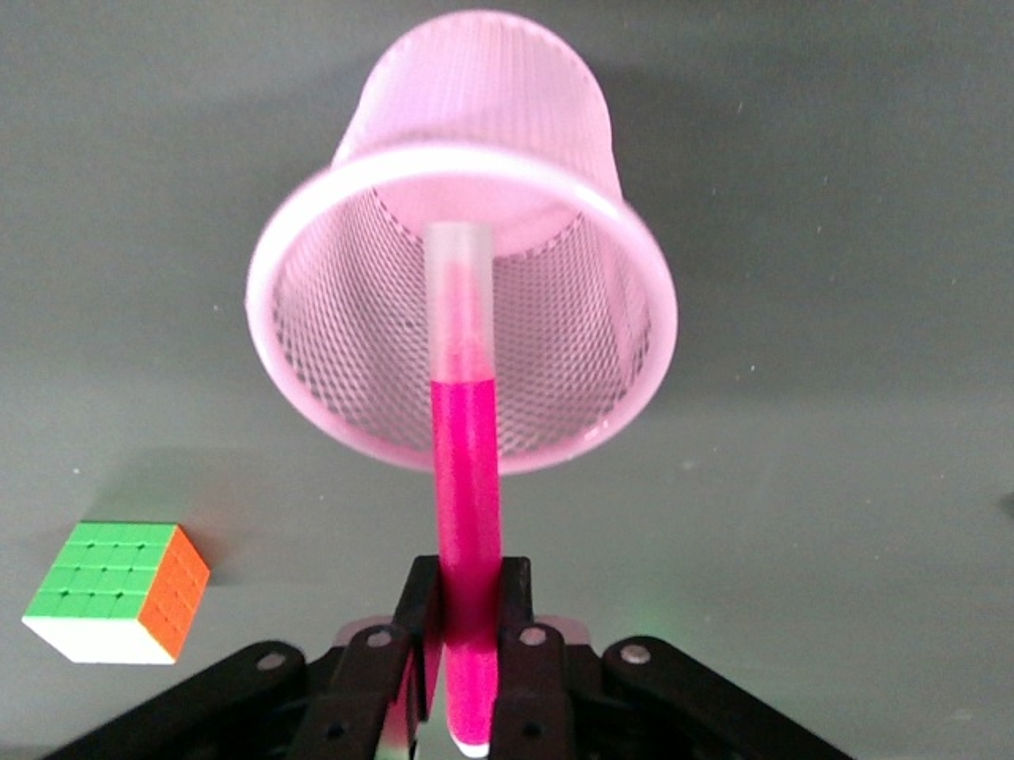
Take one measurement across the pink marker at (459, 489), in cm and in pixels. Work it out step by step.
Real size ≈ 1.5 cm
Edge pixels: (436, 490), (500, 488)
Size in pixels = sqrt((500 - 436)^2 + (490 - 488)^2) = 64 px
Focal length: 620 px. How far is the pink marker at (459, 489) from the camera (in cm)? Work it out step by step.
Depth = focal length * real size / size in pixels = 620 * 1.5 / 64 = 14.5 cm
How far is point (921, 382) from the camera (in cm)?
27.3
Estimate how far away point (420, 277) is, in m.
0.21
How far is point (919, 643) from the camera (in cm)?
46.9
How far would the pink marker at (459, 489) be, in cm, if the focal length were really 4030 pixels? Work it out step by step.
Depth = focal length * real size / size in pixels = 4030 * 1.5 / 64 = 94.5 cm
